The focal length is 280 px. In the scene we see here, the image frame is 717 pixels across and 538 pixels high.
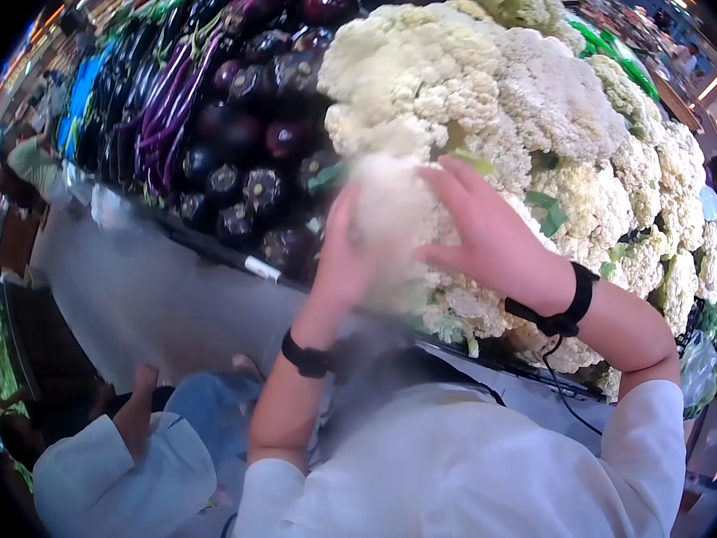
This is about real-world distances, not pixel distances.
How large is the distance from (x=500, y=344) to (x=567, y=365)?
161 millimetres

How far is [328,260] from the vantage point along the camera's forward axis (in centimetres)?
30.0

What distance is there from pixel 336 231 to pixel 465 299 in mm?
200

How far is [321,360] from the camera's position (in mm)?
295

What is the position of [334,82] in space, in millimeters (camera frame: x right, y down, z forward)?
(-34, -240, 296)

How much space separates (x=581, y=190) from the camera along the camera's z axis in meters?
0.310

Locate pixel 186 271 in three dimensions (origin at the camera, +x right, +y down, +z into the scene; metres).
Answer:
(-0.836, 0.011, 1.149)

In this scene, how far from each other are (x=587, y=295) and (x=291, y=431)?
348mm

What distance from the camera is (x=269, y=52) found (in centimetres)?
39.1

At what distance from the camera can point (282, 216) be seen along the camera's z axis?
1.647 feet

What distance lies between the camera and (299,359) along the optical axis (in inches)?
11.28

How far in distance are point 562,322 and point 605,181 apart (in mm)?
313

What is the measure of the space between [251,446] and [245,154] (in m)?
0.486

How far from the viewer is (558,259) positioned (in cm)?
18.9

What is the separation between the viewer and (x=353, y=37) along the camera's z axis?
0.779 ft

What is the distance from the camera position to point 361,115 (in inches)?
11.45

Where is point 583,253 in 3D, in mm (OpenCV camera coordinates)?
(348, -26, 321)
